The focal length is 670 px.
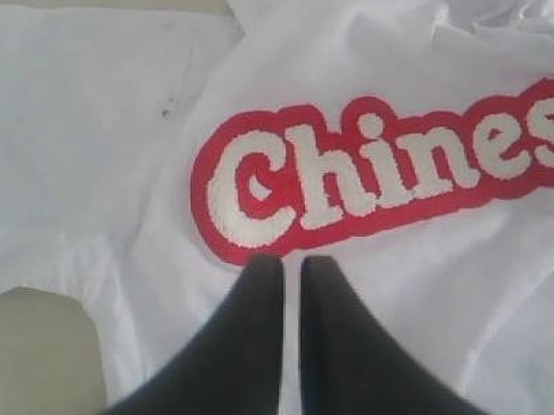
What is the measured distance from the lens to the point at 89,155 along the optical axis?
38.3 cm

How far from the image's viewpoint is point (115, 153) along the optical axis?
0.385 m

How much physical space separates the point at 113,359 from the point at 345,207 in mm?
157

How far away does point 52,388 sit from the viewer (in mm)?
355

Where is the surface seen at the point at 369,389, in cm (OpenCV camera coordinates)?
(1.0, 1.9, 7.3)

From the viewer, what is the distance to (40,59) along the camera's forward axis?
15.65 inches

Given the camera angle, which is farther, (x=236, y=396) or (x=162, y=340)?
(x=162, y=340)

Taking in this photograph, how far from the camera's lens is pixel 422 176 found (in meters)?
0.422

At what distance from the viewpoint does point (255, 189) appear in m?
0.400

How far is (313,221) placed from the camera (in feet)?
1.328

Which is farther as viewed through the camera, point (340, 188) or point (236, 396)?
point (340, 188)

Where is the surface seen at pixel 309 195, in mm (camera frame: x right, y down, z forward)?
(20, -7, 407)

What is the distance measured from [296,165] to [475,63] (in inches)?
5.84

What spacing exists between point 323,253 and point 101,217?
0.422ft

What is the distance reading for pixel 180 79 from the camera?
40.3cm

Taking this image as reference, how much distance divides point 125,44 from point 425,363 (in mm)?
261

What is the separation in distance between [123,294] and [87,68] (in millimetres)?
138

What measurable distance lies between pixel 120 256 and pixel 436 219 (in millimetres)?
191

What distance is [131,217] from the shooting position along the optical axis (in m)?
0.374

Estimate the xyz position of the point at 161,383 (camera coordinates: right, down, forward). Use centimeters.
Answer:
(-1.3, 1.9, 7.6)

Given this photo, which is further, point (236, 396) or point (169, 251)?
point (169, 251)
